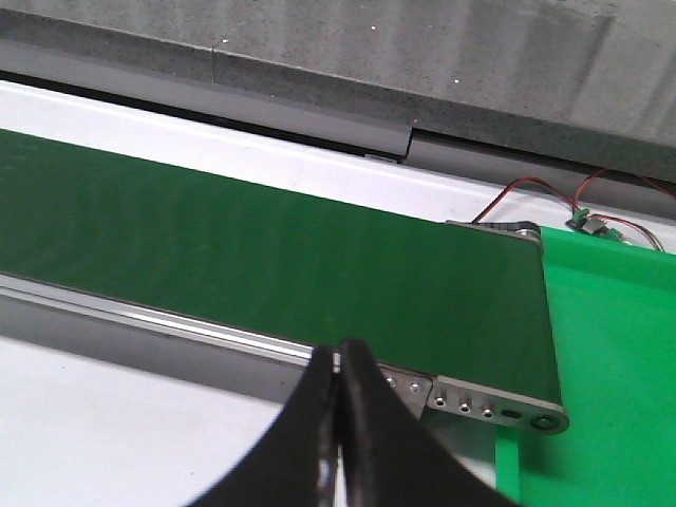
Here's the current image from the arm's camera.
Input: which is deeper the point at [646, 302] or the point at [437, 188]
Output: the point at [437, 188]
Input: What's the camera-distance offset of the point at [555, 265] beyond the point at [218, 221]?
Output: 9.0cm
Input: Camera-wise, the point at [584, 357] or the point at [278, 107], which is closer?
Output: the point at [584, 357]
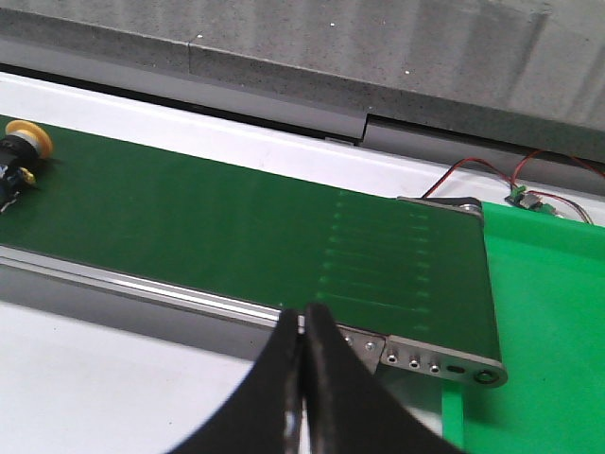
Input: which is deeper the point at [588, 297] or the point at [450, 260]
Output: the point at [588, 297]
Input: What's the camera-distance offset of the point at [56, 33] beyond the point at [526, 233]?
Output: 8.7cm
Input: Camera-wise, the point at [147, 44] or the point at [250, 235], which is closer?
Output: the point at [250, 235]
